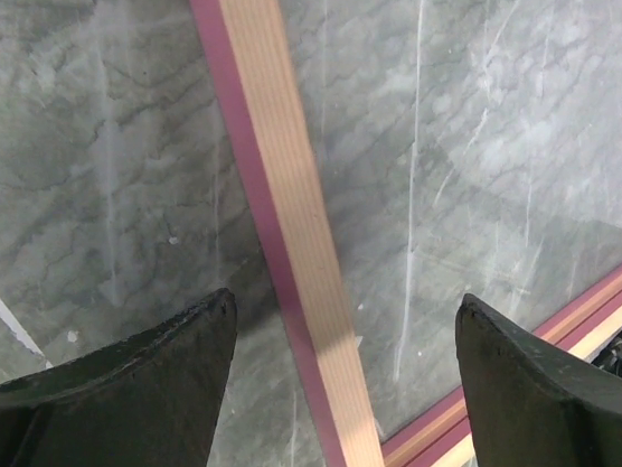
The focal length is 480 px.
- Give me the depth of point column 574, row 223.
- 24.8 centimetres
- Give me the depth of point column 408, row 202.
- 18.4 centimetres
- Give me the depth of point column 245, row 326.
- 16.1 centimetres
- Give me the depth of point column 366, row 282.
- 18.3 centimetres
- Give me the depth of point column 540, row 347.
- 9.5 centimetres
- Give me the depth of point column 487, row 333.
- 10.7 centimetres
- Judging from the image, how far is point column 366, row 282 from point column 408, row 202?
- 3.5 centimetres
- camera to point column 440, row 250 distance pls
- 19.9 centimetres
